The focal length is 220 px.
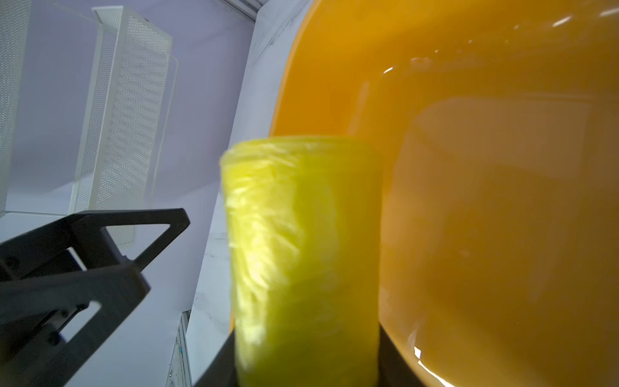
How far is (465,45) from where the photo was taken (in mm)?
119

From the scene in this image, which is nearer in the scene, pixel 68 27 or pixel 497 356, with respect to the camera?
pixel 497 356

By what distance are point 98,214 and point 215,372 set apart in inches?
7.38

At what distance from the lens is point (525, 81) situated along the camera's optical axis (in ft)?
0.331

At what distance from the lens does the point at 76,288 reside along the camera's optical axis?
0.096 metres

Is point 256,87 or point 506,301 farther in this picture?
point 256,87

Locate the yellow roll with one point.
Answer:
(302, 255)

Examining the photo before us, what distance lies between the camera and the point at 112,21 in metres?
0.321

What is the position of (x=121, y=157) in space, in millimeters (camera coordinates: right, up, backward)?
(-271, 43, -319)

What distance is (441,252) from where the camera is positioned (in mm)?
123

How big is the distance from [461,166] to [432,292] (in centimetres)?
6.8

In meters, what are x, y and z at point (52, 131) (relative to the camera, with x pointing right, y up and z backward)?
(-0.419, 0.088, -0.358)

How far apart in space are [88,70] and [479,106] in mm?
540

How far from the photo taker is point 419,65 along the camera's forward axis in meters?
0.139

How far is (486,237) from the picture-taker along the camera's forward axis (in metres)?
0.108

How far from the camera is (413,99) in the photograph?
0.464 feet

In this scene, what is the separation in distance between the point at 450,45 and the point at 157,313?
722mm

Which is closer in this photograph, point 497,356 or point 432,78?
point 497,356
